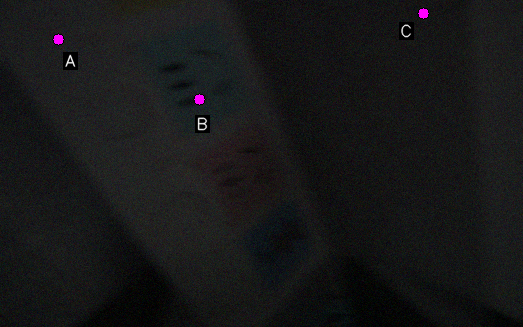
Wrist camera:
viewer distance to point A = 5.5 cm
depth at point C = 20.0 cm
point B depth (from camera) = 7.4 cm
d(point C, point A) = 30.7 cm
